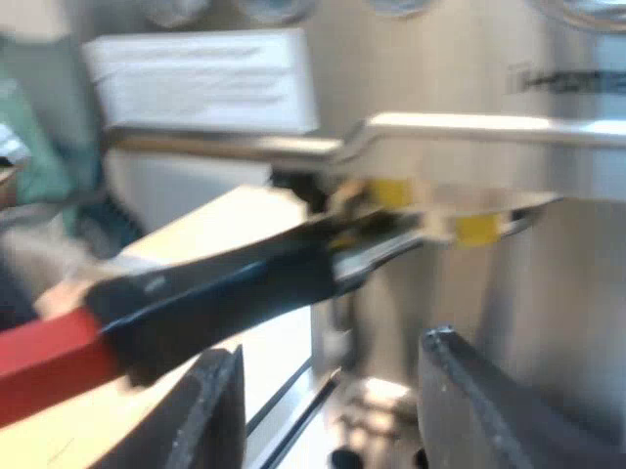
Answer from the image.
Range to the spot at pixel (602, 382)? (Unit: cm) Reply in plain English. It's roughly 26.8 cm from the lens.
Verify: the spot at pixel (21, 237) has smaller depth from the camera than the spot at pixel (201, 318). No.
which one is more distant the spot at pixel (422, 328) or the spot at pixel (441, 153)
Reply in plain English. The spot at pixel (422, 328), it's more distant.
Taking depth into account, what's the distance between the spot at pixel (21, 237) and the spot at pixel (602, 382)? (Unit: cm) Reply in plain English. Estimated: 39.4 cm.
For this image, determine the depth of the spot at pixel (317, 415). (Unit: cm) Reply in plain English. Roughly 31.5 cm from the viewpoint.
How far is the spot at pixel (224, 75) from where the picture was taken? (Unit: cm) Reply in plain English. Around 16.1 cm.
